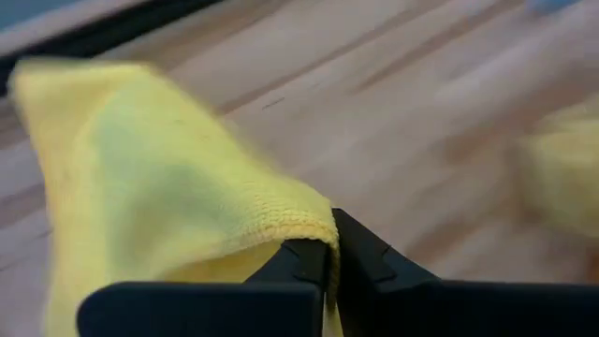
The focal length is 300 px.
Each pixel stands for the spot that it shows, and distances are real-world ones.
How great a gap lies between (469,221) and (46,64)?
459 mm

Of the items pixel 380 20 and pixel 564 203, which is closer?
pixel 380 20

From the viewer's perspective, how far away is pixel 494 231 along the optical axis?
0.379m

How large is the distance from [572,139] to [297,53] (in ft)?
1.083

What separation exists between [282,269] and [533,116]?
455mm

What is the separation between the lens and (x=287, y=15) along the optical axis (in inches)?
12.01

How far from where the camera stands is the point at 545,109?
393mm

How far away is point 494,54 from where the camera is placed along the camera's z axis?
0.371 m

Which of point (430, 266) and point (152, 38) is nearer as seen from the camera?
point (152, 38)

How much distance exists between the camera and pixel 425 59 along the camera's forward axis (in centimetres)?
34.6

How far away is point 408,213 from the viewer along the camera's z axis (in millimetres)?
347

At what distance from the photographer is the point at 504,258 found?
1.260ft

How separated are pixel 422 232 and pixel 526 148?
0.601 feet

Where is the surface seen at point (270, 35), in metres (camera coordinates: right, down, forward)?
(-0.031, -0.136, 0.301)

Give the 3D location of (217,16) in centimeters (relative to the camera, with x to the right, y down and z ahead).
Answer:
(-8.0, -14.8, 28.8)

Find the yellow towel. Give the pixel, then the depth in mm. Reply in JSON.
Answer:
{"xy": [299, 225], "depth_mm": 85}

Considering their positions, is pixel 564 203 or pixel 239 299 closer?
pixel 239 299

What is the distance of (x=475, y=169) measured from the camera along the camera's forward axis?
36.9cm
